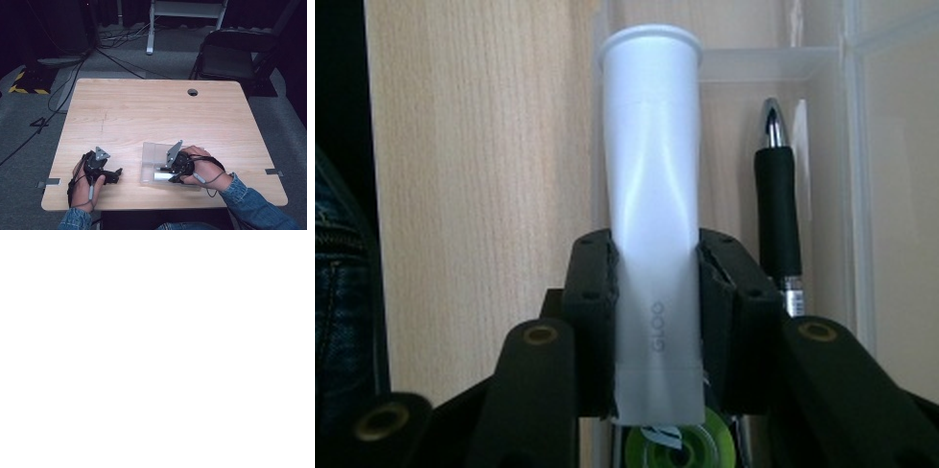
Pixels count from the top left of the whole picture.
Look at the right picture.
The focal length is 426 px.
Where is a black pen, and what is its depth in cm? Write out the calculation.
Pixel: (778, 207)
Opposite edges: (758, 208), (795, 205)
Apparent size = √((795 - 758)² + (208 - 205)²) = 37 px
Real size ≈ 1.1 cm
Depth = focal length × real size / apparent size = 426 × 1.1 / 37 = 12.7 cm
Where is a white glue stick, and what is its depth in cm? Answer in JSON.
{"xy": [653, 186], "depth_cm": 9.0}
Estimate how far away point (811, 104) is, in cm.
13.8
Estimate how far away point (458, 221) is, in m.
0.14
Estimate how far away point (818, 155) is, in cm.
13.7
